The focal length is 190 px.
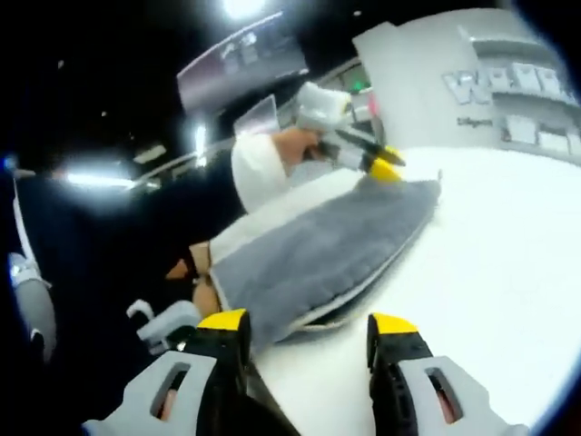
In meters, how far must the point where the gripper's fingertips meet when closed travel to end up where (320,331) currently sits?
0.03

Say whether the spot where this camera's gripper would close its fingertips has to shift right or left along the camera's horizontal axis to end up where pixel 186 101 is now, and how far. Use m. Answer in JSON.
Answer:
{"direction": "left", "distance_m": 0.561}

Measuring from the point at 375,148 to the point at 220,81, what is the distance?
0.74 meters

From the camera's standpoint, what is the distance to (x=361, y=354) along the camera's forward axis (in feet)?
0.35

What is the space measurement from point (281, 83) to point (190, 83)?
1.516 ft

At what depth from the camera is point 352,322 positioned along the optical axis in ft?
0.45

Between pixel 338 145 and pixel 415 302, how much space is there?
0.23 m

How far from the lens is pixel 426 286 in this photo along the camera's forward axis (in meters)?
0.14

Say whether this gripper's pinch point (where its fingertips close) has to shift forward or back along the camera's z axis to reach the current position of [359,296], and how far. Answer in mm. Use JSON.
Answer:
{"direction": "forward", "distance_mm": 33}

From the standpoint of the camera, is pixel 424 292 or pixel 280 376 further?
pixel 424 292

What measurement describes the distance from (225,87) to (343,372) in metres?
0.92

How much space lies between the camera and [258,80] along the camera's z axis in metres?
0.58

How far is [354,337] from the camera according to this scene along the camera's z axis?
0.405 feet

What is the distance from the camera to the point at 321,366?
10.8cm

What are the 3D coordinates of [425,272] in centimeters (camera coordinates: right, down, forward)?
(11.8, 4.5, 15.4)

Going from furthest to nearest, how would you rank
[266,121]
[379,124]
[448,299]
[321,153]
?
[379,124]
[266,121]
[321,153]
[448,299]

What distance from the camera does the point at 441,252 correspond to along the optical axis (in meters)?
0.17

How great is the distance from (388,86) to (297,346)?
11.070 ft

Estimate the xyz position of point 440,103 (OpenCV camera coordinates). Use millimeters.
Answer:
(1983, -1768, 1791)

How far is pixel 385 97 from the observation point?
235.3cm

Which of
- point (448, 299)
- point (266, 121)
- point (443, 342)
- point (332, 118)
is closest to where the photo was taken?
point (443, 342)

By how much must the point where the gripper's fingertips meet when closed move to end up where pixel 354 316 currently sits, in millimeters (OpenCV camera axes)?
(31, 18, 14)

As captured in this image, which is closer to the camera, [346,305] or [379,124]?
[346,305]

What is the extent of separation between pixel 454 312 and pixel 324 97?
0.30 meters

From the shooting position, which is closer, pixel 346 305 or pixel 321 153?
pixel 346 305

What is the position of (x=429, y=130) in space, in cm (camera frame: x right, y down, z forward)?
(191.3, -144.2, 216.2)

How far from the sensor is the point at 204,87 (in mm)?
608
